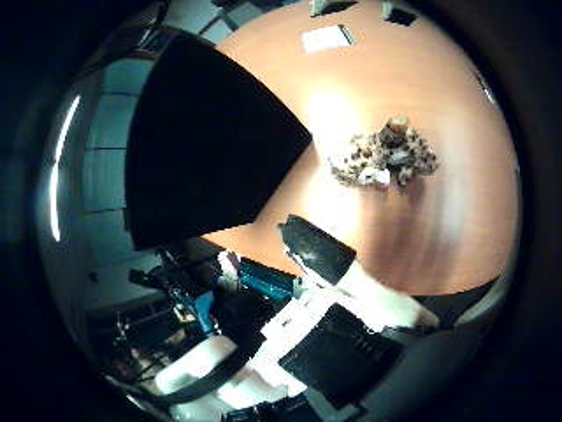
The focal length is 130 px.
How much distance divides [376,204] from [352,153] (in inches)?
4.89

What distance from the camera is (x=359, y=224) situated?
0.227 m

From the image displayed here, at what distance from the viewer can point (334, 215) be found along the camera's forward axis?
0.251m

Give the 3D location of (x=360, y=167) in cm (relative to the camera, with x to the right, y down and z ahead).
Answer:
(10.6, -5.1, 14.9)

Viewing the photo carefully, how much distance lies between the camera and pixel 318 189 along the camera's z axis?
263mm

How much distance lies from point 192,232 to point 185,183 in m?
0.111

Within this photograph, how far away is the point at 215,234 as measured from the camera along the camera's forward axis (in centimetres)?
47.8

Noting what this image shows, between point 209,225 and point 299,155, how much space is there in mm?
231

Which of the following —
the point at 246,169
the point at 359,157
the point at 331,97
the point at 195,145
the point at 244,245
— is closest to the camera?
the point at 195,145

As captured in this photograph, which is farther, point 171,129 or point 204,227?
point 204,227

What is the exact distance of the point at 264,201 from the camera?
31.9 cm

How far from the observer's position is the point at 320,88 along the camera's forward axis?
0.231 metres

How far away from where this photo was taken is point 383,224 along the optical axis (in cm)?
20.2

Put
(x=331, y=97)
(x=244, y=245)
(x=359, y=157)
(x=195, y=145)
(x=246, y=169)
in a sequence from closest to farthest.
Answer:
(x=195, y=145), (x=359, y=157), (x=246, y=169), (x=331, y=97), (x=244, y=245)

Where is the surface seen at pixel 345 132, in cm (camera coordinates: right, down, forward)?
(13.2, -14.8, 22.3)

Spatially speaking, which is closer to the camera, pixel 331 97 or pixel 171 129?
pixel 171 129

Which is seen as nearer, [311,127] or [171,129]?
[171,129]

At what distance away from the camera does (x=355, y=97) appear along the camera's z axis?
0.197m

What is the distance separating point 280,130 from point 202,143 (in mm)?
114

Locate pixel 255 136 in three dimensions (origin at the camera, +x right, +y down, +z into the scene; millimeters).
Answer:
(-30, -93, 159)

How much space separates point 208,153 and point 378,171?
21.4 centimetres

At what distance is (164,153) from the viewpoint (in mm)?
91

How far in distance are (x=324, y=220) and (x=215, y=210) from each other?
20.8 cm
